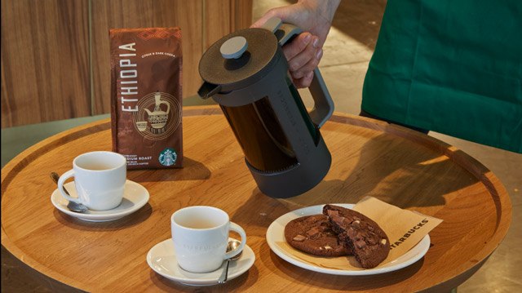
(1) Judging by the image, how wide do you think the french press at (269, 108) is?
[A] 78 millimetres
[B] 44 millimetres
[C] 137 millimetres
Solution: C
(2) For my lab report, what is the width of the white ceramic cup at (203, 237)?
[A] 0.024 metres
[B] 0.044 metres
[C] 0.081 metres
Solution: C
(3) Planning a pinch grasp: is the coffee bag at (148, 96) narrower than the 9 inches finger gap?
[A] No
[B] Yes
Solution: B
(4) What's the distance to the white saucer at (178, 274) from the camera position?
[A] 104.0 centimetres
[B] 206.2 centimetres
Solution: A
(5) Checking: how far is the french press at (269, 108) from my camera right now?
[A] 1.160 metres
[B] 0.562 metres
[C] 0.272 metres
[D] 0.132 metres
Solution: A
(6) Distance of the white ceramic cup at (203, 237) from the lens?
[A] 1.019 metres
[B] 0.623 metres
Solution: A
